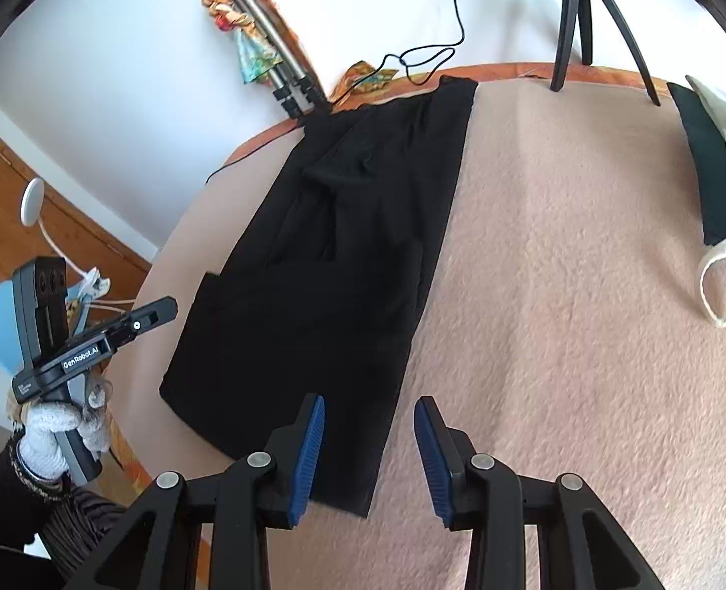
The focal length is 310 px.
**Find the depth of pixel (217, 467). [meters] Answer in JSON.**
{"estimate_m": 0.198}

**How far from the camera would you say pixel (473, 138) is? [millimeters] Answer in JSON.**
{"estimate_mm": 256}

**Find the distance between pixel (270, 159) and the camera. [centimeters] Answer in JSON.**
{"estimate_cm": 45.2}

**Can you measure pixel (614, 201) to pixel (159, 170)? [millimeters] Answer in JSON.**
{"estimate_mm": 1116}

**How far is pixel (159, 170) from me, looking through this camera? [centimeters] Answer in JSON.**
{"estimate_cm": 79.8}

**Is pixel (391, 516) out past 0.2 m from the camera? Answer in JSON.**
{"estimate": false}

